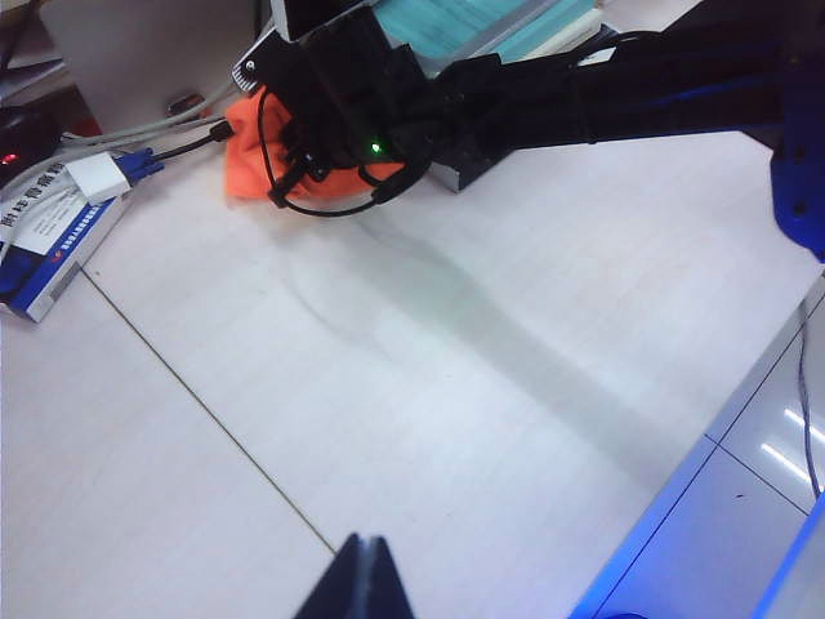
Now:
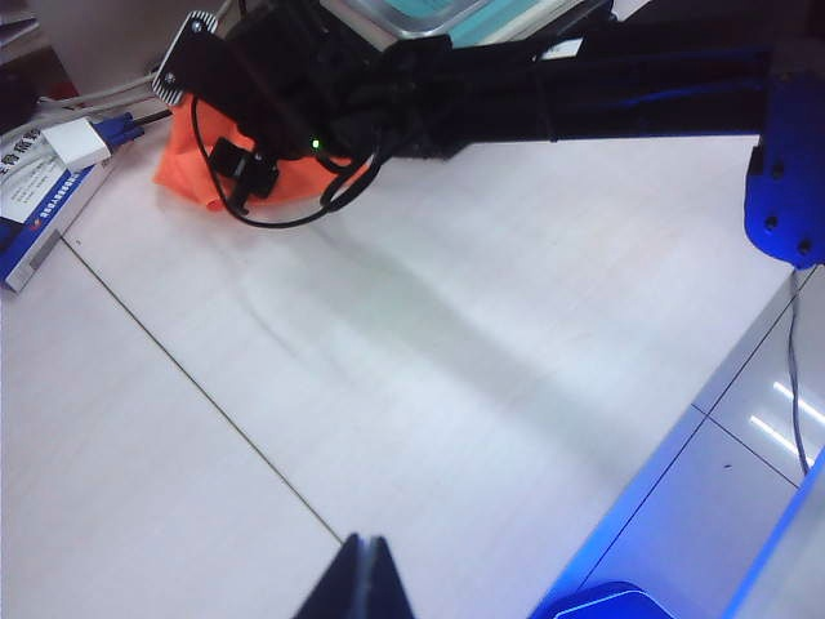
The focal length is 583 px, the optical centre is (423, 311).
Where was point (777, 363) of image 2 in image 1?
[788, 390]
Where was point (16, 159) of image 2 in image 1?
[38, 192]
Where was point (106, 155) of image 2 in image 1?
[126, 188]
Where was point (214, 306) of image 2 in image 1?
[229, 336]
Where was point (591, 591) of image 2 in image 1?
out of view
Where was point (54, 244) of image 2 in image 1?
[74, 275]
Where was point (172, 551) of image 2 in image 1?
[185, 581]
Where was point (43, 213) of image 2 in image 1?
[64, 245]
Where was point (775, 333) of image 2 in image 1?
[784, 361]
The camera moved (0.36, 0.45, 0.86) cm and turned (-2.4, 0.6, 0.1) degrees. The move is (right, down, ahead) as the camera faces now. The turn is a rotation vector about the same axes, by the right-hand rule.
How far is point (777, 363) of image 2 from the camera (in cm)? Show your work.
In image 1: (788, 390)
Lens distortion: small
Without the rotation = (788, 390) rotated by (2.4, -0.6, -0.1) degrees = (778, 364)
Shift in x = 778 − 777 = 1 px, too small to triangulate
Depth ≈ 140.2 cm
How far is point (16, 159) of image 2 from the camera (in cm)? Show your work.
In image 1: (38, 192)
Lens distortion: small
Without the rotation = (38, 192) rotated by (2.4, -0.6, -0.1) degrees = (25, 166)
Shift in x = 25 − 16 = 9 px, too small to triangulate
Depth ≈ 53.2 cm
